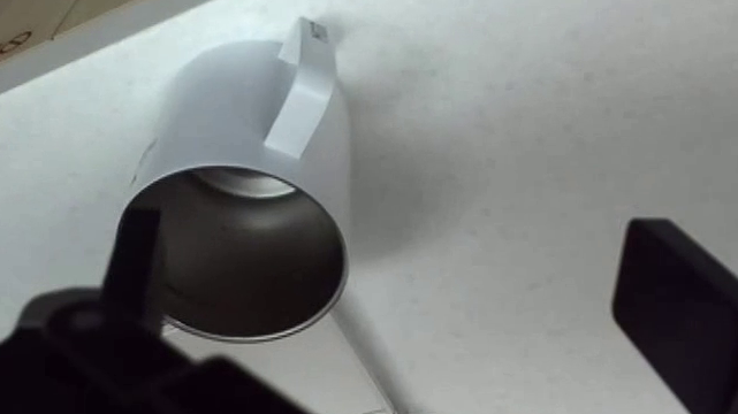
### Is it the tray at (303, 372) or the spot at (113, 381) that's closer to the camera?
The spot at (113, 381).

